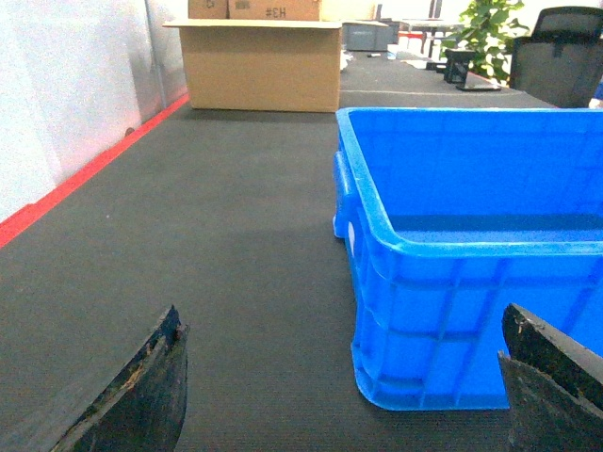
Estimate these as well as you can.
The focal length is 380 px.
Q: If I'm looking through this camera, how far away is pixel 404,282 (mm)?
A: Maybe 240 mm.
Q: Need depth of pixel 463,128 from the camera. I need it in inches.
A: About 19.7 in.
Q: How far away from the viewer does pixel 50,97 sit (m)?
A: Looks like 0.703 m.
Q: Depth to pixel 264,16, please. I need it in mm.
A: It's about 1072 mm away.
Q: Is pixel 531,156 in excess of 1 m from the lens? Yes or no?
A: No
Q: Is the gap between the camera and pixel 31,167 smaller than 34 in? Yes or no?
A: Yes
